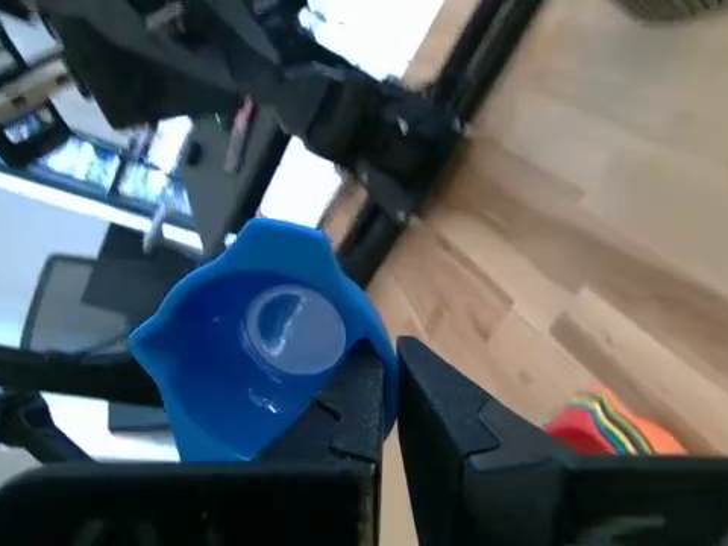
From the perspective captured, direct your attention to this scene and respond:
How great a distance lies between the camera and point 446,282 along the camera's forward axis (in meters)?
0.482

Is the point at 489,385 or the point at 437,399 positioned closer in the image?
the point at 437,399

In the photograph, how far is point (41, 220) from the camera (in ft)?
10.313

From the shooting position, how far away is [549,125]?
0.431 metres

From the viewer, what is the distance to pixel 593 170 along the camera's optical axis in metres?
0.385

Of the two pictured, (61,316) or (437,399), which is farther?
(61,316)

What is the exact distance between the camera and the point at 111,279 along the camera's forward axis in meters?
2.148

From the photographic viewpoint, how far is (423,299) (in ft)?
1.645

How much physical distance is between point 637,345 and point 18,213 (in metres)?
3.688

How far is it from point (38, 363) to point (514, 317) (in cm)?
46.2

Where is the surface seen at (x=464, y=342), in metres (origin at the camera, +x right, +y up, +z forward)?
(0.089, -0.061, 0.442)

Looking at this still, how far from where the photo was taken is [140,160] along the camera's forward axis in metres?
3.211

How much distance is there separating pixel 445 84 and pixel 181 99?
1.292ft

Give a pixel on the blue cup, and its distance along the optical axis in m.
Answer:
[254, 357], 0.121 m

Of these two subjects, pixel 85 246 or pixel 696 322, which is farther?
pixel 85 246

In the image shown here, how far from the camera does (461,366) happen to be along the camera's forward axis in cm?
43.7

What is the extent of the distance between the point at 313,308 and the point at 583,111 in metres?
0.377

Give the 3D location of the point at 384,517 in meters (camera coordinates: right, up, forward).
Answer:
(0.019, -0.230, 0.461)
